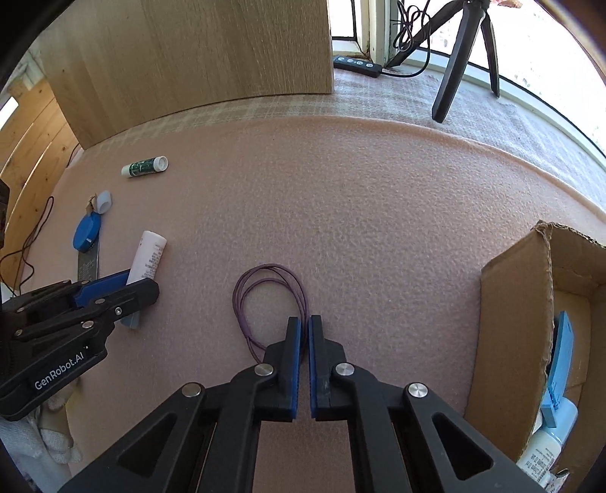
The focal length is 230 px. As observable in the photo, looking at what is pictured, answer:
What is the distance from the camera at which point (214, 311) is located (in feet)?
0.448

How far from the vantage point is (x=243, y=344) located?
0.418 feet

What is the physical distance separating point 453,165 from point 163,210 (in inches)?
9.73

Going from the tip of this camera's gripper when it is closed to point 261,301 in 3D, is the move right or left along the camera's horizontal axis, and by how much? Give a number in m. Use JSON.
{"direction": "left", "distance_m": 0.026}

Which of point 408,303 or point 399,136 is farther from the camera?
point 399,136

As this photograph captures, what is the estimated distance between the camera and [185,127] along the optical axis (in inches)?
8.64

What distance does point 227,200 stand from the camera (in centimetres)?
16.5

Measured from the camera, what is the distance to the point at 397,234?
137 mm

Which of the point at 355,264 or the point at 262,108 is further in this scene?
the point at 262,108

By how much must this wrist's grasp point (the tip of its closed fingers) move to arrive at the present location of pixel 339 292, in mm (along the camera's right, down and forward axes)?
(19, -20, 1)

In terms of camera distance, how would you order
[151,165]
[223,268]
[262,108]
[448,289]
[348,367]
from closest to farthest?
[348,367], [448,289], [223,268], [151,165], [262,108]

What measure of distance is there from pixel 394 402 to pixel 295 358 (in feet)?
0.137

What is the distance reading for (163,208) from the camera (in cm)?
17.5

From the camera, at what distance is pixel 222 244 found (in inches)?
5.99

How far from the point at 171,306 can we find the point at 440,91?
0.986 ft

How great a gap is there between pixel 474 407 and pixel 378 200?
144 mm

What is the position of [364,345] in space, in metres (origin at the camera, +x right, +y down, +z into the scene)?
(0.033, 0.045, 0.119)

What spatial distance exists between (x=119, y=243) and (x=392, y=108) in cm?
29.6

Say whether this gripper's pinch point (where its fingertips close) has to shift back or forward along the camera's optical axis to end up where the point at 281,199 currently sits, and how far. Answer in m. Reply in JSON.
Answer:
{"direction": "forward", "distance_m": 0.028}

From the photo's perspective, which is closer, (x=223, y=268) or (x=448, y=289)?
(x=448, y=289)

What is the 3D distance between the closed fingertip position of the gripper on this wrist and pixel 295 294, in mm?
20

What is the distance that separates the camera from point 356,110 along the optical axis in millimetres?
188

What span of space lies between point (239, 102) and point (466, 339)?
31.0cm

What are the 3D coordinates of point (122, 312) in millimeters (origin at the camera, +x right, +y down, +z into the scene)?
(-112, 30, 110)

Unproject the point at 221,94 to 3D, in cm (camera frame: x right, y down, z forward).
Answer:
(-10.1, -20.5, 21.7)

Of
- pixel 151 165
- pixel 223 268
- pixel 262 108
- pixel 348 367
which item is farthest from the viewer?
pixel 262 108

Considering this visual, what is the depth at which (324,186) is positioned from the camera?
15.6 cm
